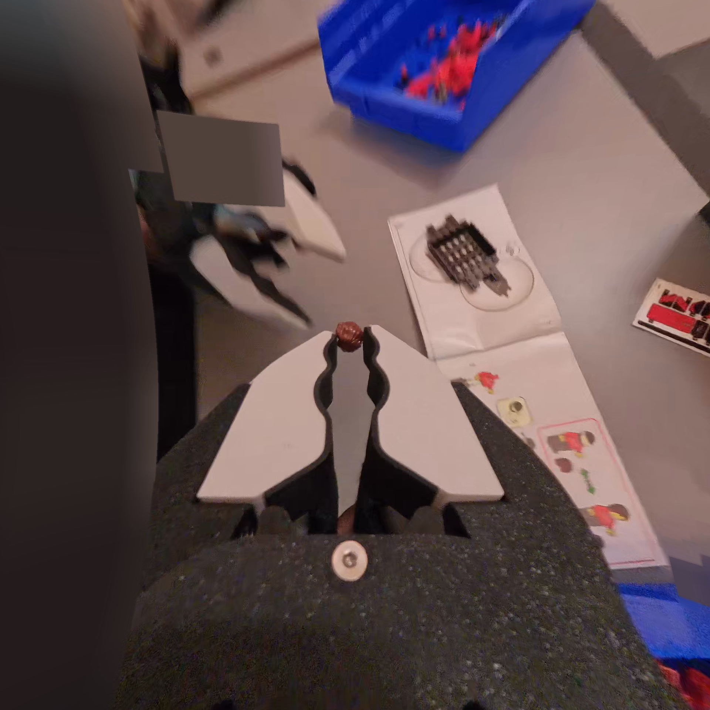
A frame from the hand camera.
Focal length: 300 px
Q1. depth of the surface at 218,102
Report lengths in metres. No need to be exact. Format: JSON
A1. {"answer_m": 0.50}

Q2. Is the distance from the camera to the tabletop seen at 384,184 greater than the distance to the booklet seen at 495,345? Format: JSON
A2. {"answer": true}

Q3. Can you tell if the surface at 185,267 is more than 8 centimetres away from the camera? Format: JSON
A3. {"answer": true}

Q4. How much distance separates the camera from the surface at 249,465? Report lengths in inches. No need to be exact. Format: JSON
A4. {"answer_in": 3}

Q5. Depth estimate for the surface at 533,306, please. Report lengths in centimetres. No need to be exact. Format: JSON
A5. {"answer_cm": 29}

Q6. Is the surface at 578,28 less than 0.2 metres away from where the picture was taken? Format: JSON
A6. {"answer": false}

